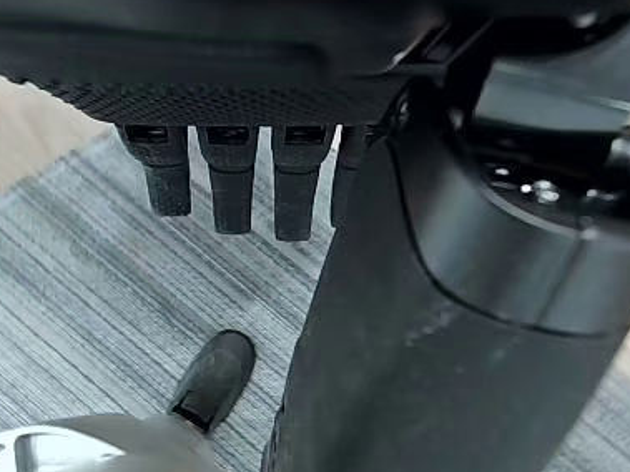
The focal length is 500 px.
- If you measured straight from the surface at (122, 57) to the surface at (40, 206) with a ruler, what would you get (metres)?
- ~0.579 m
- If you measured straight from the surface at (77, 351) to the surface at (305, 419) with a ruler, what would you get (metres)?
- ~0.543 m
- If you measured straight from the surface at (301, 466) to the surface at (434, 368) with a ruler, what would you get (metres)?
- ~0.036 m
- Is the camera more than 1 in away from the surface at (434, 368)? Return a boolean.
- True
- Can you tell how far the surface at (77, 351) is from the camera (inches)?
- Somewhere near 21.6 in.
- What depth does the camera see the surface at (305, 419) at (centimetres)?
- 8.4 cm from the camera.
